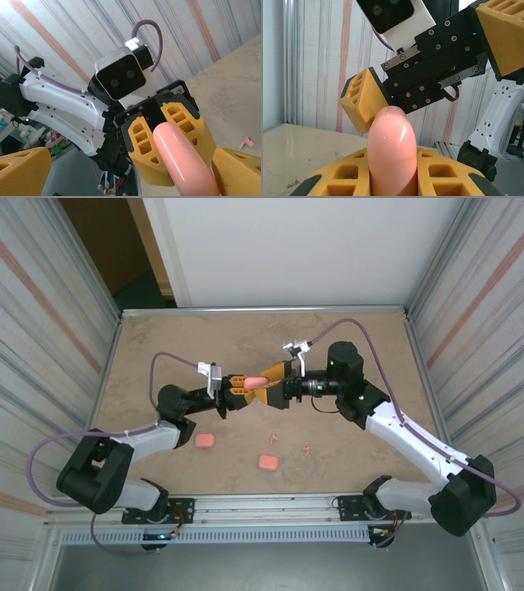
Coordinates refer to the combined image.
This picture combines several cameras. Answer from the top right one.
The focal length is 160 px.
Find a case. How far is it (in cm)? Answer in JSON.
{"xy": [391, 138], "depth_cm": 6.1}
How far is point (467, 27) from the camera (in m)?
0.14
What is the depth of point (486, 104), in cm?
71.3
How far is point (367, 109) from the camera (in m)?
0.11
